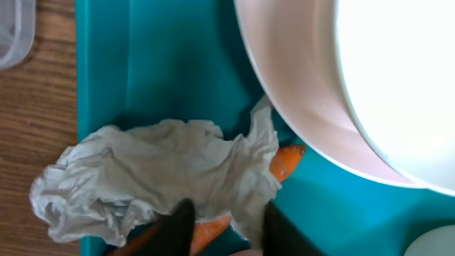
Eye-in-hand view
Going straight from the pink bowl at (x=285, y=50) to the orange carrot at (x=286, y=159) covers 4.8 cm.
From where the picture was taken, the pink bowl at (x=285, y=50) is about 9.5 cm away.
